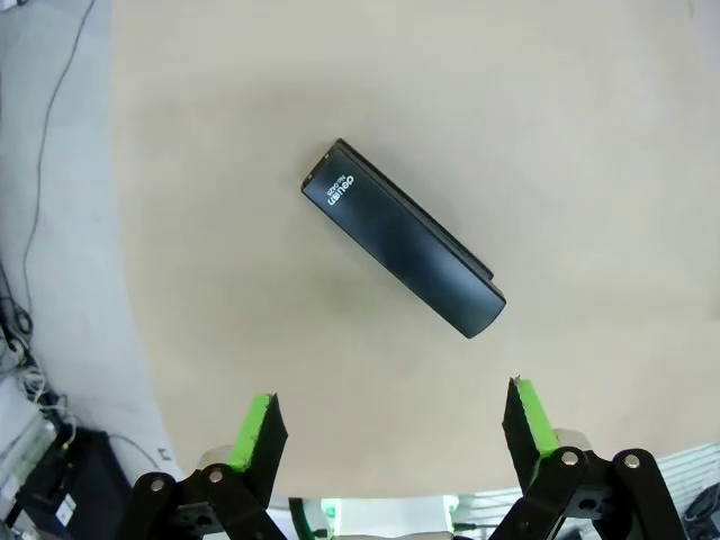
Q: Which is the closer of the two, the small black stapler at column 404, row 239 or point column 387, row 279? Answer in JSON.
A: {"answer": "small black stapler at column 404, row 239"}
Q: Which is the closer of the two, point column 55, row 177 or the beige tabletop at column 563, row 114? Answer in JSON.
A: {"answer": "beige tabletop at column 563, row 114"}
Q: Which is the closer of the two, point column 113, row 300 or point column 599, row 77? Answer in JSON.
A: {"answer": "point column 599, row 77"}
Q: Which is the closer of the two, point column 621, row 89 or point column 587, row 258? Answer in JSON.
A: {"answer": "point column 621, row 89"}
Q: Distance between point column 587, row 258 and the small black stapler at column 404, row 239 please
(Unit: cm) Answer in JSON.
A: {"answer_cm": 13.8}
Q: What depth does the camera see point column 542, row 144 at? (Unit: cm) Answer in JSON.
A: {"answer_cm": 21.0}
